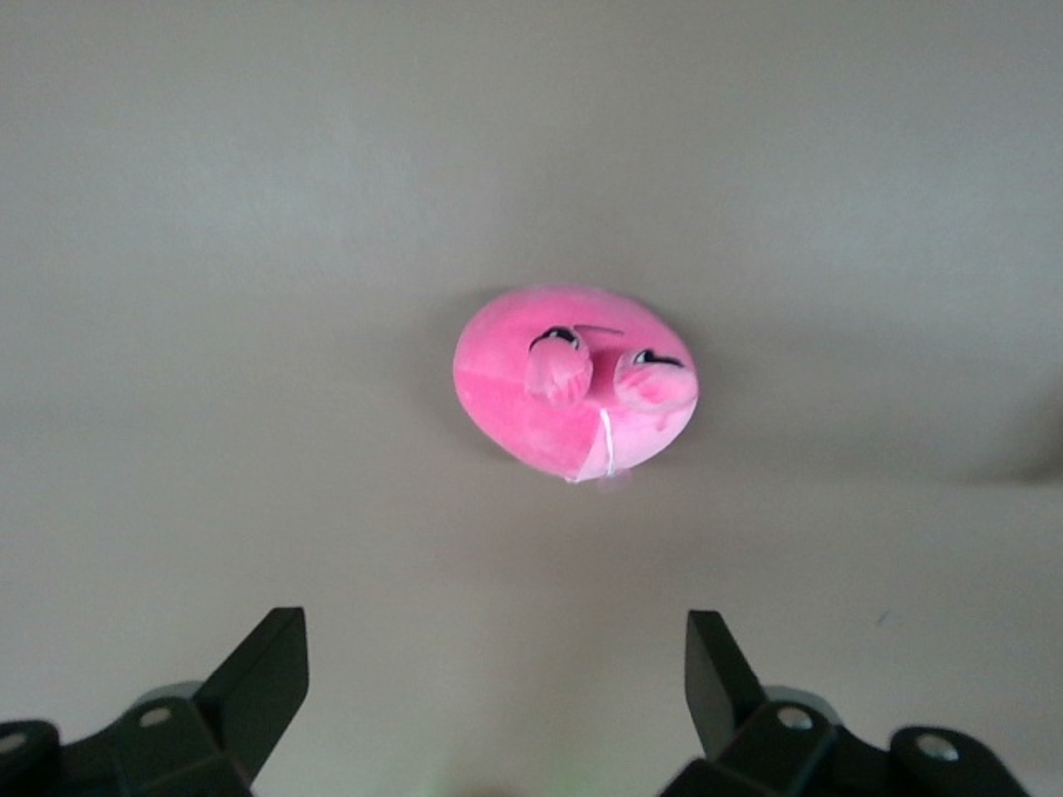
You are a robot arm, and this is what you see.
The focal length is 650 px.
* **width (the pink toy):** 168 mm
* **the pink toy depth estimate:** 392 mm
